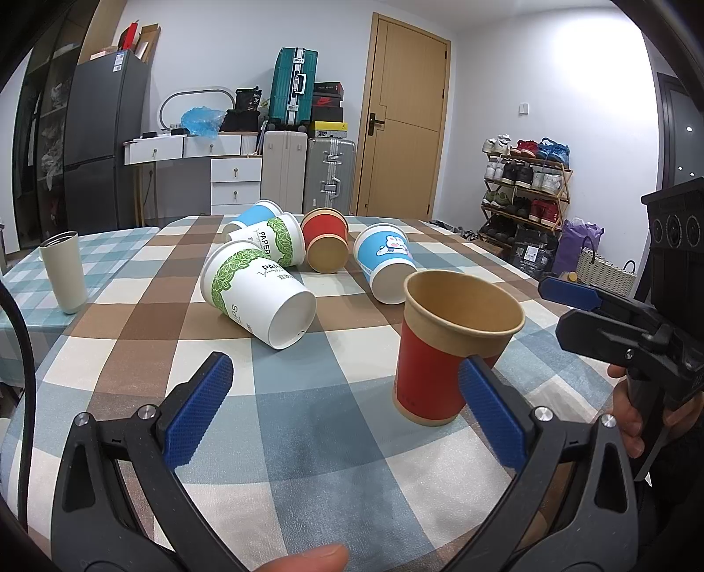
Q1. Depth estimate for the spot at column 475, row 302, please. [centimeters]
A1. 17.5 cm

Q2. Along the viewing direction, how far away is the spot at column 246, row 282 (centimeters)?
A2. 19.4 cm

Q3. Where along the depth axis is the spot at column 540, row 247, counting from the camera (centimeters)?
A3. 162.3 cm

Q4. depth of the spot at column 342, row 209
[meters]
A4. 2.131 m

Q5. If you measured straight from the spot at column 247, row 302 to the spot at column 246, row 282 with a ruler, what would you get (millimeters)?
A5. 16 mm

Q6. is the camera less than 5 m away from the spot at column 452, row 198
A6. Yep

